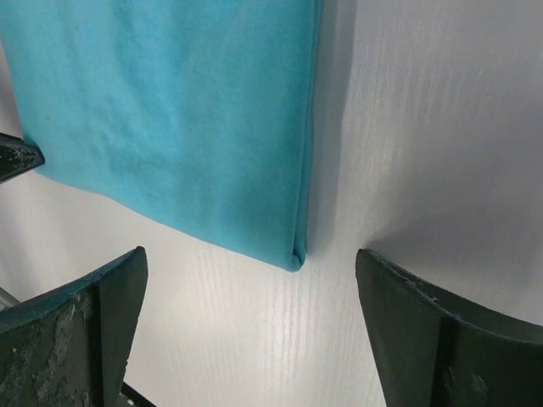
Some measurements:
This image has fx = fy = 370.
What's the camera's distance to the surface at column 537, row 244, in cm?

Around 11.4 centimeters.

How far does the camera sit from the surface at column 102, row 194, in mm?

Approximately 230 millimeters.

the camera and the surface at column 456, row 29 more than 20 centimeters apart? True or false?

false

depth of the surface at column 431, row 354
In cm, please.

Roughly 8.6 centimeters from the viewpoint.

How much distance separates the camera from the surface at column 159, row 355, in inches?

11.7 inches.

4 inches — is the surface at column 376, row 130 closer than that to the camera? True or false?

false

